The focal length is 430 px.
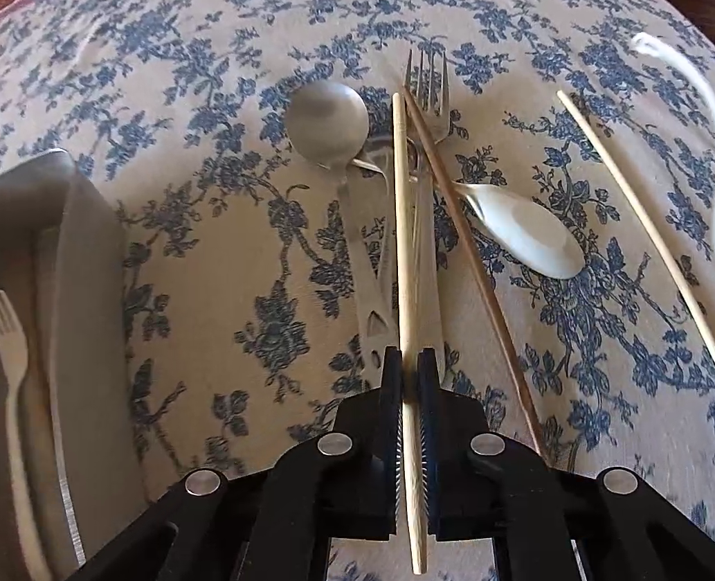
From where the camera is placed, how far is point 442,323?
0.581ft

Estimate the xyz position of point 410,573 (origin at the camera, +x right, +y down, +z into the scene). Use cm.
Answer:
(1.6, 10.9, 13.6)

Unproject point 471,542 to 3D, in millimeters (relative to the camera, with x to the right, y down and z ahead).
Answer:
(40, 98, 140)

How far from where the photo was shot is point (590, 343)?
16.8cm

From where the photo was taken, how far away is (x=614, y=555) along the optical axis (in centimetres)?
5.1

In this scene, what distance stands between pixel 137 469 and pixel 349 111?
198 millimetres

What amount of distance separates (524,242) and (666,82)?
231 millimetres

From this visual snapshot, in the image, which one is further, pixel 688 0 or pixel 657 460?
pixel 688 0

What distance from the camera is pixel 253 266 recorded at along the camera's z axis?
193 millimetres

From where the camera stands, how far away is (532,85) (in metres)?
0.236

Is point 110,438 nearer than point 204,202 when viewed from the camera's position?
Yes

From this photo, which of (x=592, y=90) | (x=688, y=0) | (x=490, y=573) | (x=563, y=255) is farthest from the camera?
(x=688, y=0)

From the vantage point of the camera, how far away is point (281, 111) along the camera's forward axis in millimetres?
233

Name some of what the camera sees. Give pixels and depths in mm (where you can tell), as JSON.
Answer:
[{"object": "dark brown wooden chopstick", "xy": [467, 242], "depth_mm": 187}, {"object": "small white spoon", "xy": [529, 231], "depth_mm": 174}, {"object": "steel fork", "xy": [427, 89], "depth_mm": 236}, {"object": "pale bamboo chopstick", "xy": [401, 214]}, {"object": "round steel spoon", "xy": [327, 124], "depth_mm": 203}, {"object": "pale plastic fork", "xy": [14, 394]}]

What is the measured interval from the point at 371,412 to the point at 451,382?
0.079 metres

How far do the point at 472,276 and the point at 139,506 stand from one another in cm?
17.7

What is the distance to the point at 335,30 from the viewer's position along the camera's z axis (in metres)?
0.269

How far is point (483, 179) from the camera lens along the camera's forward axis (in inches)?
8.10
